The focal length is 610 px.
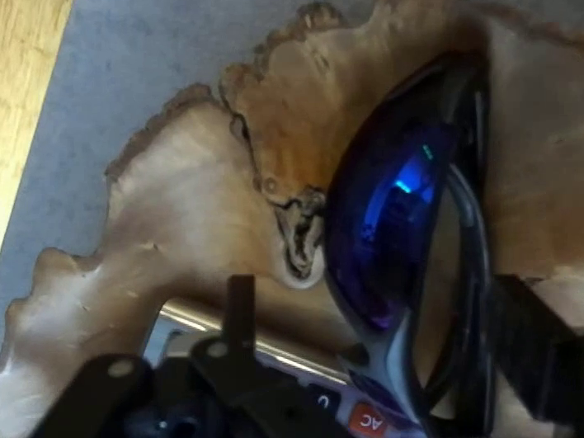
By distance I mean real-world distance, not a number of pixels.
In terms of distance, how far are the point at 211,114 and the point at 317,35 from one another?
0.04 metres

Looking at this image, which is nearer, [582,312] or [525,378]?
[525,378]

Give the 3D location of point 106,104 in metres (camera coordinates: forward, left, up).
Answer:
(0.232, 0.072, 0.044)

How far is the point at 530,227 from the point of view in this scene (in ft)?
0.60

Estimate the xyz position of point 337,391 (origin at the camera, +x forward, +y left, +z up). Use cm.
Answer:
(22.2, -1.7, -6.4)

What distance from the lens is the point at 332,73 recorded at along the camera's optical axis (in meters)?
0.17

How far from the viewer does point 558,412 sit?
125 millimetres

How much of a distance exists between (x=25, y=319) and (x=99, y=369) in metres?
0.12

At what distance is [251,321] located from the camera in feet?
0.45

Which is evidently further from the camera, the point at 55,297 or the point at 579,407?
the point at 55,297

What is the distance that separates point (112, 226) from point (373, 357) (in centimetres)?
9.4

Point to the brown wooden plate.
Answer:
[181, 182]

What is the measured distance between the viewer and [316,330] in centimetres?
22.6

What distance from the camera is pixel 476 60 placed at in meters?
0.16

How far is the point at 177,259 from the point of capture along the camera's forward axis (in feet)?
0.71

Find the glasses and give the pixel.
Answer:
(388, 207)

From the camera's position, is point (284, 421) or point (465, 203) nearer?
point (284, 421)

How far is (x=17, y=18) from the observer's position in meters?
1.06

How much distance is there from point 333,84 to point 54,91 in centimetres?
12.1
